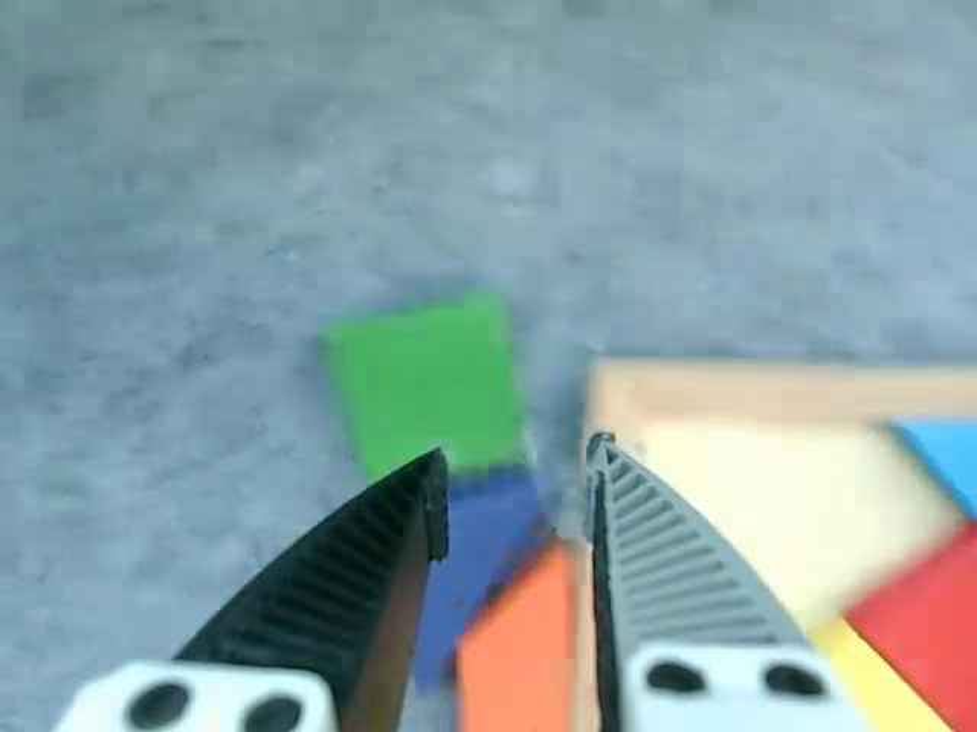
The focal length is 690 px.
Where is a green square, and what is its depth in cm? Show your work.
Pixel: (425, 377)
Edge pixels: (347, 404), (514, 375)
Apparent span = √((514 − 347)² + (404 − 375)²) = 169 px
Physical span ≈ 3.5 cm
Distance = focal length × physical span ÷ apparent span = 690 × 3.5 ÷ 169 = 14.3 cm
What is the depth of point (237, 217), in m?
0.138
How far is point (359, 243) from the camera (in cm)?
13.9
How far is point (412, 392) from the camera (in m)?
0.139
